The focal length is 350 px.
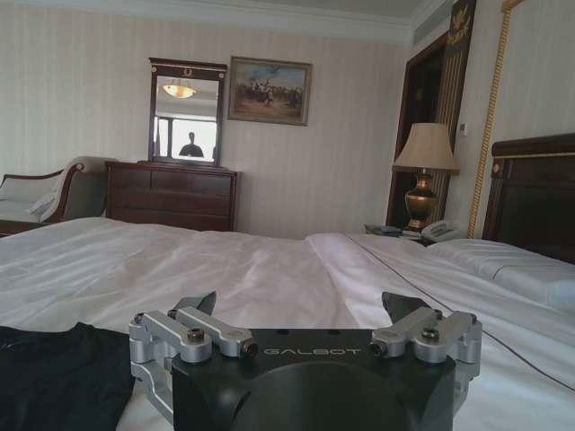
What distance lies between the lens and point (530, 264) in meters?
1.301

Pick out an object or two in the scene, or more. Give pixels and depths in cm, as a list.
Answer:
- black cloth [53, 377]: 50.8 cm

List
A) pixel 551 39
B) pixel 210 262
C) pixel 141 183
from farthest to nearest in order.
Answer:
pixel 141 183, pixel 551 39, pixel 210 262

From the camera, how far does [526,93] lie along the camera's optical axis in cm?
178.9

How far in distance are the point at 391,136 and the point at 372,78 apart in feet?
2.001

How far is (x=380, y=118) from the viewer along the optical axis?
11.827 feet

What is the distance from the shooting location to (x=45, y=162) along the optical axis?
11.552 ft

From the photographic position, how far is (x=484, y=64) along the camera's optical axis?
2.171 meters

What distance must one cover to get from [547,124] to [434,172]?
2.628 ft

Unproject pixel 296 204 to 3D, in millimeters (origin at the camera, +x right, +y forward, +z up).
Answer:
(132, 3692, 148)

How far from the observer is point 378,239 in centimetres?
157.2

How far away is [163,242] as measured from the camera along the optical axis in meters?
1.334

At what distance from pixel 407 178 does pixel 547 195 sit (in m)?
1.990

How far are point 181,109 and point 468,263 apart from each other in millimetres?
2992

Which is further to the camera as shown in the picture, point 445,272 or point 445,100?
point 445,100

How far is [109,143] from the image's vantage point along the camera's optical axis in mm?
3525

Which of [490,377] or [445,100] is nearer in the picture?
[490,377]

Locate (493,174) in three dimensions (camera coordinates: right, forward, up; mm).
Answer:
(1131, 1880, 236)
